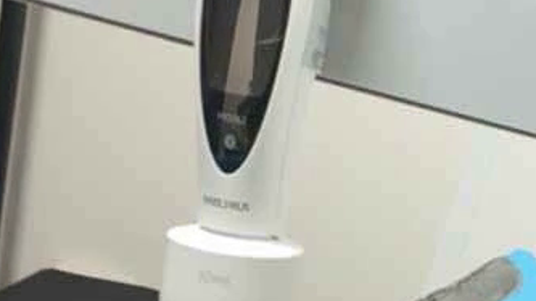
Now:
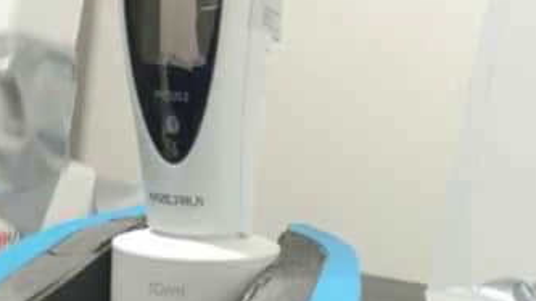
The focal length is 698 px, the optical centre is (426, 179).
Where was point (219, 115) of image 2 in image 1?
moved
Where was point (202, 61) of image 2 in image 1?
moved
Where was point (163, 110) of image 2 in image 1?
on the gripper
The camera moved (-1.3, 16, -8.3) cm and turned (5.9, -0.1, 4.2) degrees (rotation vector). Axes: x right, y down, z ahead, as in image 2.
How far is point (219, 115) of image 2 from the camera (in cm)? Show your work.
Match in image 1: it moved, so can't triangulate
Estimated depth ≈ 10.6 cm
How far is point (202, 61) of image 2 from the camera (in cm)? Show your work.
Match in image 1: it moved, so can't triangulate
Estimated depth ≈ 10.3 cm
